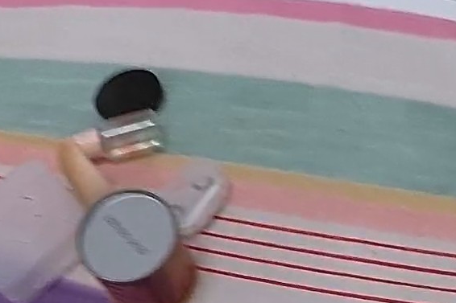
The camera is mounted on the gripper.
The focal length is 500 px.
Question: If a printed copy of the photo were rotated by 180 degrees once, where would the silver lid at (126, 239) be, left or right?
Answer: right

Question: Poking the silver lid at (126, 239) so it moves toward the image's vertical centre line: right or left side?
Answer: left

